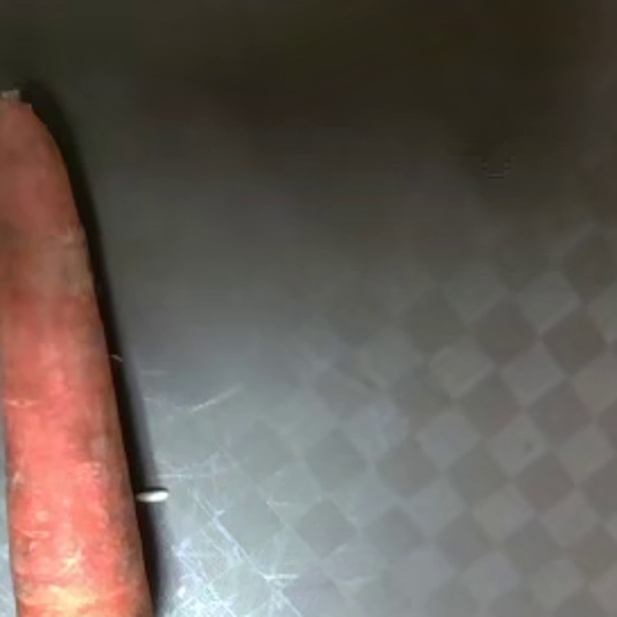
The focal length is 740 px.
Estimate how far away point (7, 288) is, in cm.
14.0
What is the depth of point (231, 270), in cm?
16.2
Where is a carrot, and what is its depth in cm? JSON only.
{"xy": [75, 557], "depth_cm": 14.7}
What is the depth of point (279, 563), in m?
0.180
